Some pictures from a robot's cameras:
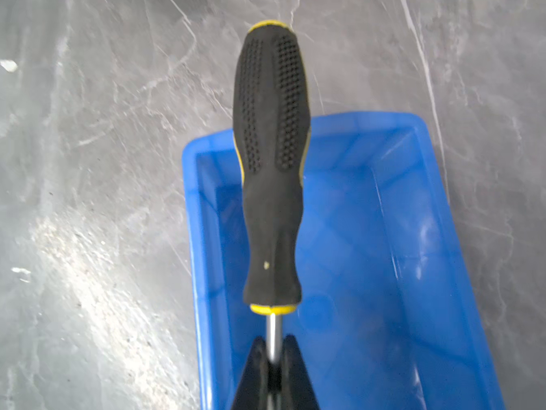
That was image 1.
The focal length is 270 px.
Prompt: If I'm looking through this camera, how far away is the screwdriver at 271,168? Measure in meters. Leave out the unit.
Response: 0.082

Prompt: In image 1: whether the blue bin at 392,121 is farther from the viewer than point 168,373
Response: no

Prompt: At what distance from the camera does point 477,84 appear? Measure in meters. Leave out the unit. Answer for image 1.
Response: 0.224

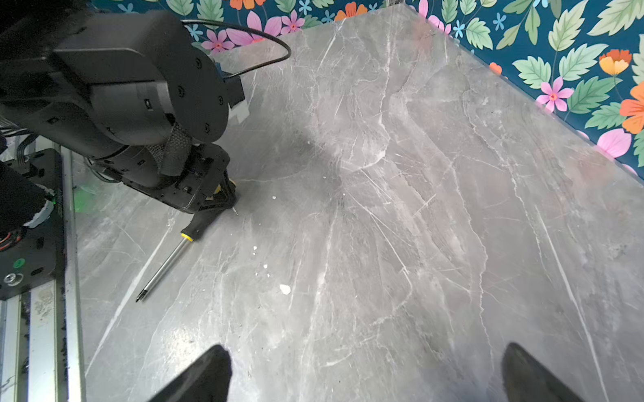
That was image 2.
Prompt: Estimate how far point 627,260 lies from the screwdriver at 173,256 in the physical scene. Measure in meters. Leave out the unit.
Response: 0.551

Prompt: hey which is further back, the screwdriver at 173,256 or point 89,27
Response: screwdriver at 173,256

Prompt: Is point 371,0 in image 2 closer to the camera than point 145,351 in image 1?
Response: no

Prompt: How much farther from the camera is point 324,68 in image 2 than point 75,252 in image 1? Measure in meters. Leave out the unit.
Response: 0.352

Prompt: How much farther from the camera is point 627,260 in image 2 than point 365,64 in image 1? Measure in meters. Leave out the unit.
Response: 0.064

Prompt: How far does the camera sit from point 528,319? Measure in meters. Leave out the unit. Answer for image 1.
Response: 0.191

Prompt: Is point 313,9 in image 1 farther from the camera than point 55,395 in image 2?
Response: no

